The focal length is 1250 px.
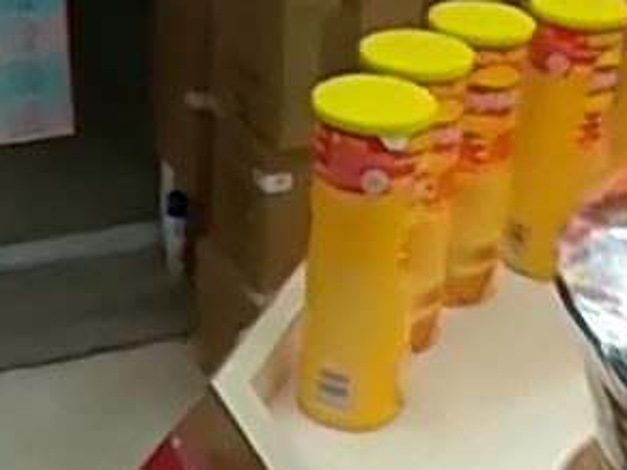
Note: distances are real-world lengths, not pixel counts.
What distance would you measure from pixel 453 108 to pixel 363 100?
8.6 centimetres

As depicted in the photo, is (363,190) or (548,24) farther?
(548,24)

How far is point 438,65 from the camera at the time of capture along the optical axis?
0.77 metres

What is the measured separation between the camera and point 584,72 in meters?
0.87

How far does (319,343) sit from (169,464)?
0.511 ft

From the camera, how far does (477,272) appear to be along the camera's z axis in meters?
0.91

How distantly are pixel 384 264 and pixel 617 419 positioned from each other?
380 mm

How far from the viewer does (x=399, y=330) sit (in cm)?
74.9

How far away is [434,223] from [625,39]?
219 mm

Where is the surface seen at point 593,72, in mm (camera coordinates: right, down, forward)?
(196, -114, 868)

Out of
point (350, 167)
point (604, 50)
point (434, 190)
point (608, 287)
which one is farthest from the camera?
point (604, 50)

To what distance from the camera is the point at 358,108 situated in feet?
2.28

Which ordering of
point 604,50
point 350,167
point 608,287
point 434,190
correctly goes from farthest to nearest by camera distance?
1. point 604,50
2. point 434,190
3. point 350,167
4. point 608,287

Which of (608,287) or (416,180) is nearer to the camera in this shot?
(608,287)

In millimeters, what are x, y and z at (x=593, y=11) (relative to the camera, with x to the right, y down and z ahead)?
(194, -155, 863)

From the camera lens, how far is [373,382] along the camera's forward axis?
2.508 feet

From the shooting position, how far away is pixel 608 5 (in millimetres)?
868

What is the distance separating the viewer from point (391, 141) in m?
0.69

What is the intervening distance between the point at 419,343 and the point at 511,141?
0.505ft

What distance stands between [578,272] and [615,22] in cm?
56.0

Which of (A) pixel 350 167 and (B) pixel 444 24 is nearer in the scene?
(A) pixel 350 167

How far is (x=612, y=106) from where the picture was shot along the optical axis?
89.9cm

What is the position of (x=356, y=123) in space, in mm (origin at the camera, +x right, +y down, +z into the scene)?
(24, -61, 684)
